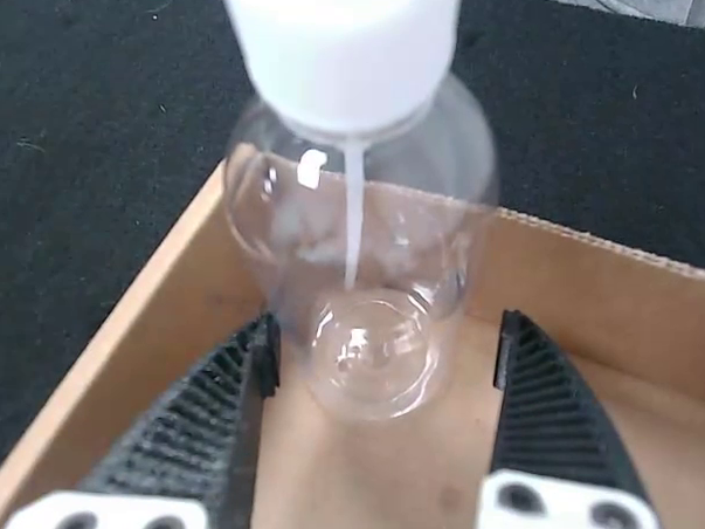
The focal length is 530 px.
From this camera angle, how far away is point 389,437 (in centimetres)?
15.4

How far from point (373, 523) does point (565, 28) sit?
219mm

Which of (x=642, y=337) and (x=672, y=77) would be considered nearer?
(x=642, y=337)

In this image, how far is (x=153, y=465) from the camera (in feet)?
0.28

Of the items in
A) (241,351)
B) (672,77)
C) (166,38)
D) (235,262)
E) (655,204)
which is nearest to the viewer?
(241,351)

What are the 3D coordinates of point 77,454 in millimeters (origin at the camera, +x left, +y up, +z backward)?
(55, -38, -106)

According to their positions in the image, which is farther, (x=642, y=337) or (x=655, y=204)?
(x=655, y=204)

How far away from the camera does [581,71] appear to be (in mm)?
224

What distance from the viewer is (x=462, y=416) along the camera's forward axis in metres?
0.15

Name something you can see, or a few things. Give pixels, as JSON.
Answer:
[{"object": "leaning bottle", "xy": [365, 256]}]

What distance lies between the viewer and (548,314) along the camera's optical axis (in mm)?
151

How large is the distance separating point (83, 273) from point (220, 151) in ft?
0.23

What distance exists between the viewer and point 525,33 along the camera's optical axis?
0.24m

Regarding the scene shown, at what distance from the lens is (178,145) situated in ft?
0.73

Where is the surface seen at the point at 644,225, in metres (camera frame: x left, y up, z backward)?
(-0.101, 0.014, -0.184)

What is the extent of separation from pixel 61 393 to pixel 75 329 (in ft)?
0.28

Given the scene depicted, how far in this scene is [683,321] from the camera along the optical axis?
13.0 cm

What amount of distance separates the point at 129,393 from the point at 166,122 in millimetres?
150
